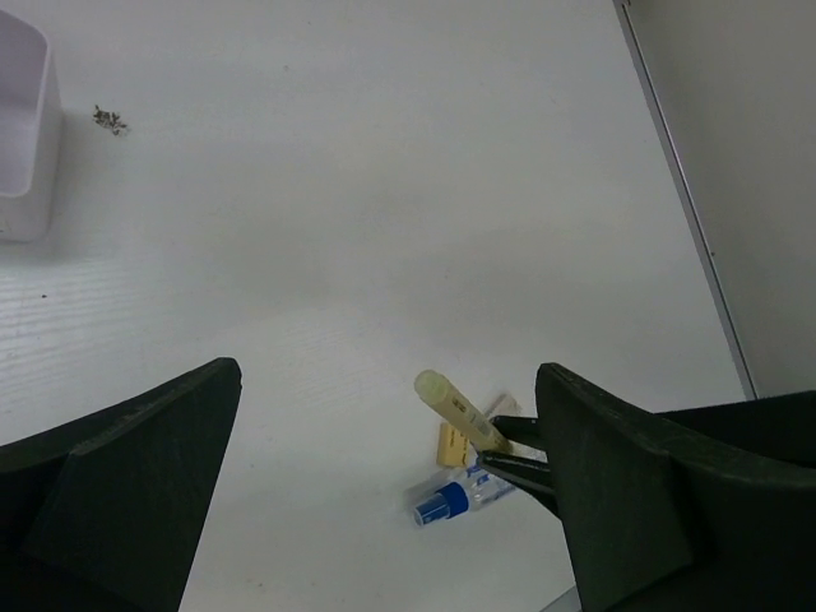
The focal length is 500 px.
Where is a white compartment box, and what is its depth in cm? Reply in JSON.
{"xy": [21, 109], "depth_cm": 29.4}
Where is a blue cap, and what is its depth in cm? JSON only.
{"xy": [449, 502], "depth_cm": 36.0}
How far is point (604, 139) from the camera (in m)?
0.577
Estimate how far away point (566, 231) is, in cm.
51.2
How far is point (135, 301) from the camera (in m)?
0.308
